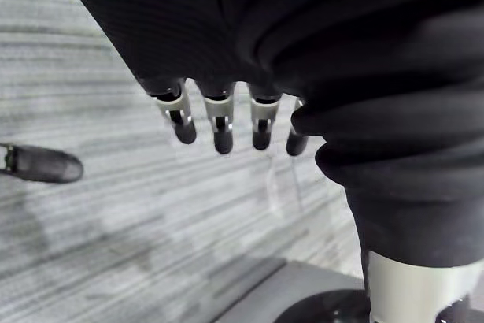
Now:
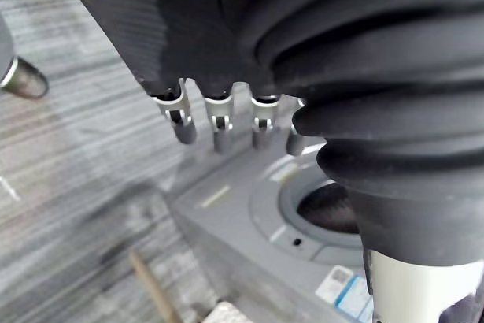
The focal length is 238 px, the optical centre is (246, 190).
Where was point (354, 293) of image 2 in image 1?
out of view
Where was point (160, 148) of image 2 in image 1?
[163, 300]
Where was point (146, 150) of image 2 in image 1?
[149, 305]
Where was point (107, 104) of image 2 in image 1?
[117, 265]
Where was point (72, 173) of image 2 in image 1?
out of view
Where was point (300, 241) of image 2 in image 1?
out of view
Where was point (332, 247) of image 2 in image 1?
out of view
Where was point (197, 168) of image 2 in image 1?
[200, 316]
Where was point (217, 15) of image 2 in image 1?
on the gripper
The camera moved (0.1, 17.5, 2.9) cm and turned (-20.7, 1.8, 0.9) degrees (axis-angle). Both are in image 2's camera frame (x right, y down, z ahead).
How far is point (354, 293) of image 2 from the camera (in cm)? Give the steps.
Same point in image 1: out of view, so can't triangulate
Depth by eye ≈ 35.1 cm
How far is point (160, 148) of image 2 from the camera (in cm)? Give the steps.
Same point in image 1: (163, 300)
Lens distortion: small
Corrected for the turn = (163, 300) rotated by (20.7, -1.8, -0.9) degrees = (163, 209)
Shift in y = 209 − 148 = 61 px
Pixels from centre = 209 − 190 = 19 px
Depth = (focal length × move down − pixels from centre × move ahead) / shift = (238 × 17.5 − 19 × 2.9) / 61 = (4165 − 55.1) / 61 = 4109.9 / 61 = 67.4 cm
